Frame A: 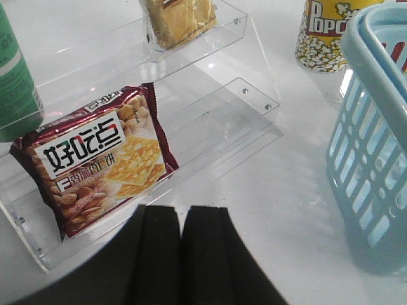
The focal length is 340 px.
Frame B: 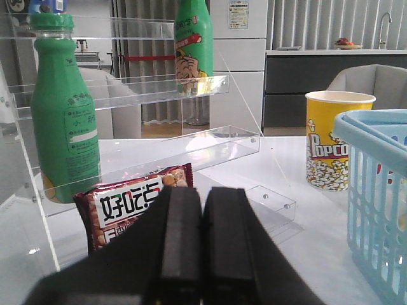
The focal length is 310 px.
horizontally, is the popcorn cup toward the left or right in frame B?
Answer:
Right
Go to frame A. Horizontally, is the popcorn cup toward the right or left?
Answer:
Right
